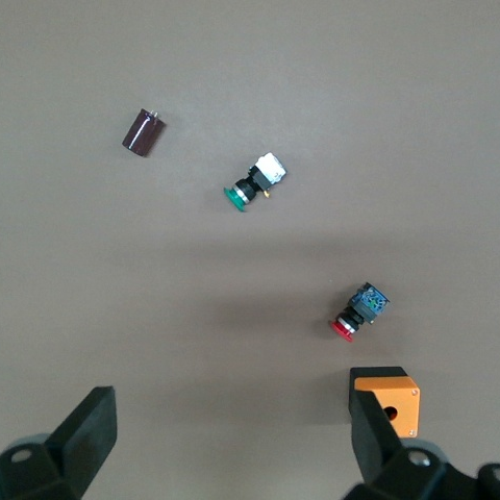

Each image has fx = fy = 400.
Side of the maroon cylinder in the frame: left.
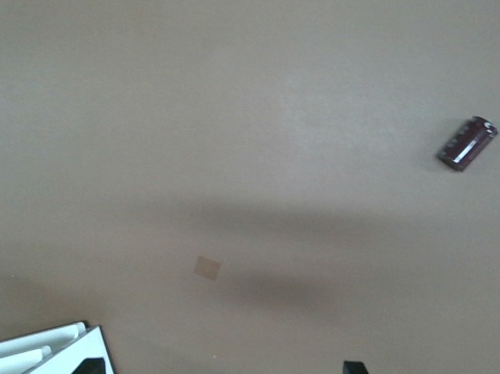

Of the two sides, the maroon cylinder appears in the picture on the right.
